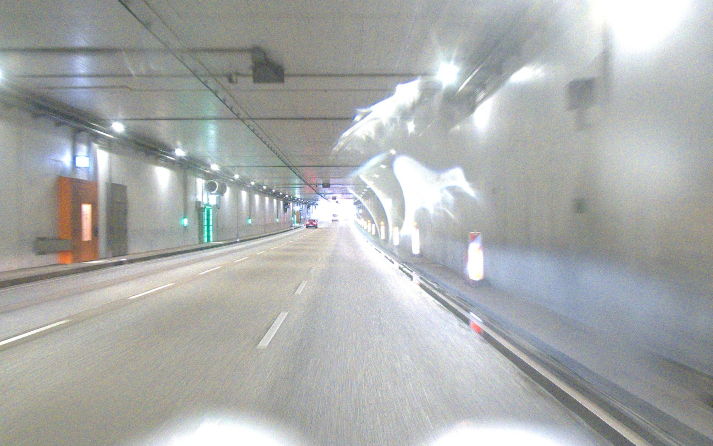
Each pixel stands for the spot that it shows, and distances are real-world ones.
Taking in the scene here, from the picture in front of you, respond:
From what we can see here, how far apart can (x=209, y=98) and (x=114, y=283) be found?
6.43 metres

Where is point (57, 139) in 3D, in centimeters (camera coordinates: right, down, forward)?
(-948, -252, 1991)

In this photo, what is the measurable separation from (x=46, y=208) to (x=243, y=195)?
3727cm

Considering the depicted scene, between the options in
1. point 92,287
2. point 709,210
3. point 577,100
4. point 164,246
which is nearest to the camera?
point 709,210

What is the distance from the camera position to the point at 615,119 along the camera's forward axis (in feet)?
25.6

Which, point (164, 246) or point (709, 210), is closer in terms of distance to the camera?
point (709, 210)

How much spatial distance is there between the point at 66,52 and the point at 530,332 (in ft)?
38.1

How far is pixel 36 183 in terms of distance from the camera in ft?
60.7

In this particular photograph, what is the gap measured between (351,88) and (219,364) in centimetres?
1191

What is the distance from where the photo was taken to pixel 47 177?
19.2 m

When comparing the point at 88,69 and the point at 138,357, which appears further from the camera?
the point at 88,69

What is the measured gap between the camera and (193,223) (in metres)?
37.8

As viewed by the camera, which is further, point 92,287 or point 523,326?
point 92,287

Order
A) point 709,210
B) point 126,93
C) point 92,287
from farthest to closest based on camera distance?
point 126,93, point 92,287, point 709,210

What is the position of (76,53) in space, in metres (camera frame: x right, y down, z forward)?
(-6.27, -3.63, 14.07)

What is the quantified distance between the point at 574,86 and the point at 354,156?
1056 inches

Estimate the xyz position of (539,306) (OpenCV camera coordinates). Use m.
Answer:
(3.17, 1.38, 10.81)

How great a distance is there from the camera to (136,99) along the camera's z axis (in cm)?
1911

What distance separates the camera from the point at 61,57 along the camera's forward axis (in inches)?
568

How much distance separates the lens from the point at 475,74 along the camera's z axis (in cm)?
1454

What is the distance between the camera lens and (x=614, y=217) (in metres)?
7.85

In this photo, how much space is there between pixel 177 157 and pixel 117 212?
9929 mm

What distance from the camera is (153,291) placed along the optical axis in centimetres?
1347
